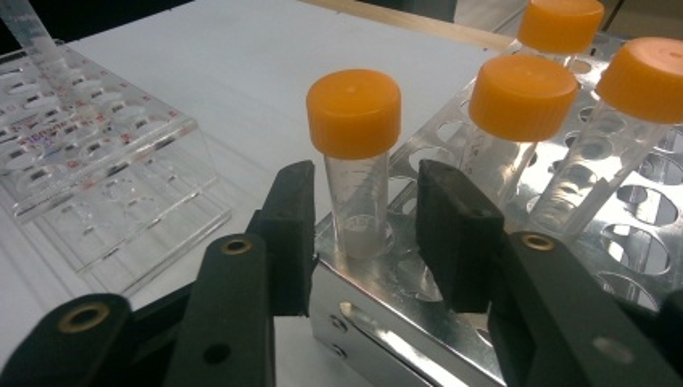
(1) If the orange screw cap near (525, 91) were nudged slightly leftward in the image, would it get farther sideways from the orange-capped tube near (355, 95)?
Solution: no
(2) Suppose a light puff of air blows the orange screw cap near (525, 91) slightly toward the camera's left. Do the orange screw cap near (525, 91) and the orange-capped tube end up closer together or further apart?
Solution: closer together
